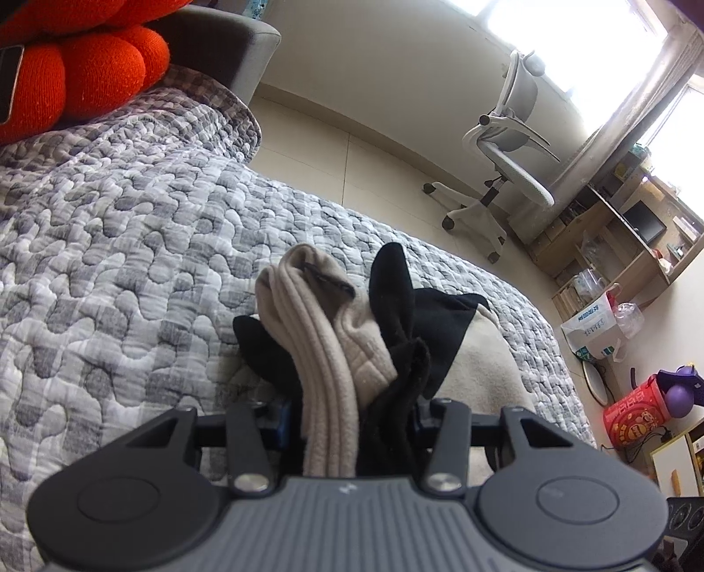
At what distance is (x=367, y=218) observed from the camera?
35.0 centimetres

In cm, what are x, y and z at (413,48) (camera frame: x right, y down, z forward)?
(38.0, -149.9, 141.9)

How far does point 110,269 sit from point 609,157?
102.37 inches

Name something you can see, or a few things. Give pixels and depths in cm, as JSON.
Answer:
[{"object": "beige-and-black garment", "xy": [334, 352], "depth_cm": 11.5}, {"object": "grey quilted bedspread", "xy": [131, 263], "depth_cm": 16.4}]

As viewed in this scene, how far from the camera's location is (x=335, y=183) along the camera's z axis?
1.303 m

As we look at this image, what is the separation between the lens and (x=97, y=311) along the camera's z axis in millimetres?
136

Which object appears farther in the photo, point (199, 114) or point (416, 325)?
point (199, 114)

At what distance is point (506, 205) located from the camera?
6.909 ft

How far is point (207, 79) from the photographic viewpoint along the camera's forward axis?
15.18 inches

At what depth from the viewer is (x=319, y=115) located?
1.736 meters

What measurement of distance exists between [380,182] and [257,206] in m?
1.407

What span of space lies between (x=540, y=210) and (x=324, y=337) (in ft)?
7.522

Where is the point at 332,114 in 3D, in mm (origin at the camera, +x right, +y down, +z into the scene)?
(-85, -1180, 1734)

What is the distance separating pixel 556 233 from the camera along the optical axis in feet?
6.166

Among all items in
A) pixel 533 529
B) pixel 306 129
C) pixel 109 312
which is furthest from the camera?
pixel 306 129

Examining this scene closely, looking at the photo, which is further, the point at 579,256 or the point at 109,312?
the point at 579,256

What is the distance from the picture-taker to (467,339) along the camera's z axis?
20.4 centimetres

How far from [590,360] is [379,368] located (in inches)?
75.66
